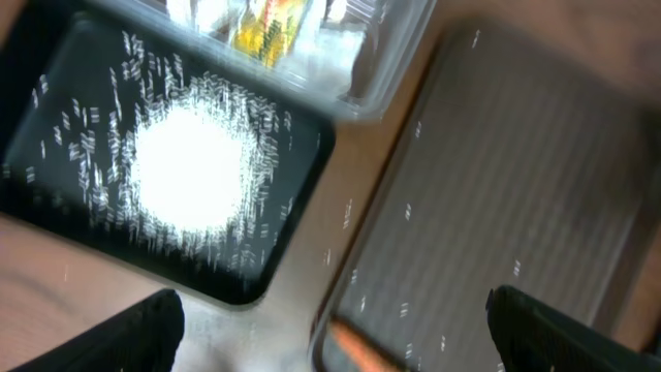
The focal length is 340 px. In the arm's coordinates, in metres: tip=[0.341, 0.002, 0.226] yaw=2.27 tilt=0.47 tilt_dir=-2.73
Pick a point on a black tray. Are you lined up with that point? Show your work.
Black tray: at (65, 44)
Going straight down, the gripper lands at: (296, 219)
Gap right in the picture: about -0.211 m
Gap up in the picture: about 0.158 m
Picture right, in the arm's axes = (cos(yaw), sin(yaw)) = (cos(2.27), sin(2.27)) = (-0.644, 0.765)
Picture up, in the arm's axes = (-sin(yaw), cos(yaw)) = (-0.765, -0.644)
Move = gap right * picture right + gap up * picture up = -0.211 * (-0.644, 0.765) + 0.158 * (-0.765, -0.644) = (0.015, -0.263) m
Goal = tip + move = (0.341, 0.002) + (0.015, -0.263) = (0.356, -0.261) m
Distance to move = sqrt(0.015^2 + (-0.263)^2) = 0.263 m
Lined up (within 0.02 m)? 0.263 >= 0.02, so no
